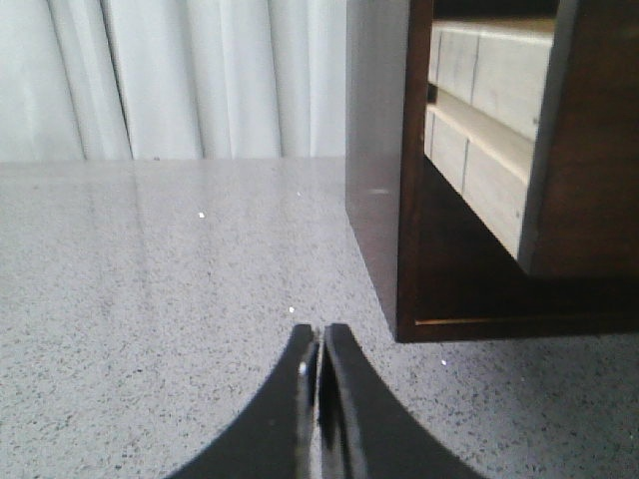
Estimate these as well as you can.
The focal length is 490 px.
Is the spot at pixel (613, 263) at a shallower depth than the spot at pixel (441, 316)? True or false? True
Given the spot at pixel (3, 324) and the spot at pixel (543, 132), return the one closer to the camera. The spot at pixel (543, 132)
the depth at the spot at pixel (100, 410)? 9.7 inches
